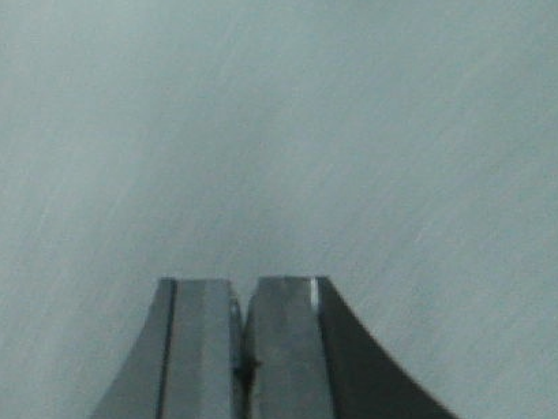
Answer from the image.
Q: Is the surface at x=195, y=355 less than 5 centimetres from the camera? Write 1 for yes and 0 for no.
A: 0
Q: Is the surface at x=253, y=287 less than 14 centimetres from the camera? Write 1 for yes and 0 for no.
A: 0
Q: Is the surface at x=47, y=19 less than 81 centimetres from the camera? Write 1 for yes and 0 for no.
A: 1
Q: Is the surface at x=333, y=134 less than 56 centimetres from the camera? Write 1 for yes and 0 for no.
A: 1
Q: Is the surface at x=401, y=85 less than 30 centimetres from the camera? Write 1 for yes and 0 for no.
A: 0
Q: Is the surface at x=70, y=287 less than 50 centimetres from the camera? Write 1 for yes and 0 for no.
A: 1
